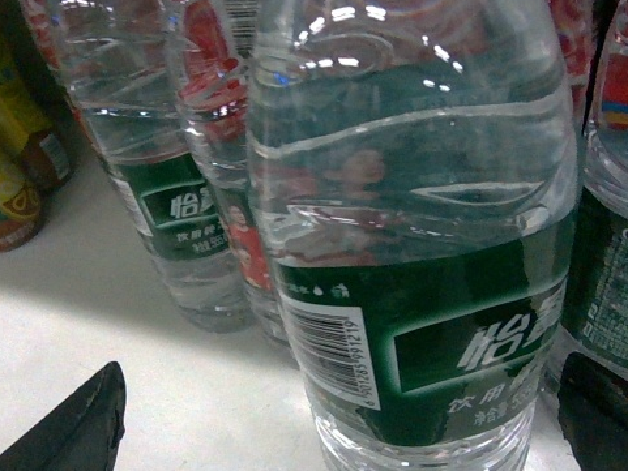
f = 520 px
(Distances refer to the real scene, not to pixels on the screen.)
d(pixel [483, 402], pixel [577, 41])	0.091 m
pixel [565, 11] to pixel [469, 368] straight line	0.090 m
measured distance pixel [127, 151] to pixel [195, 262]	0.061 m
depth to pixel [577, 41]	0.131 m
camera-to-pixel [127, 151] distance	0.213 m
depth difference (pixel [195, 262] farther than pixel [483, 402])	0.147 m
which nearer pixel [565, 11] or pixel [469, 368]	pixel [469, 368]
depth at pixel [188, 257]	0.243 m
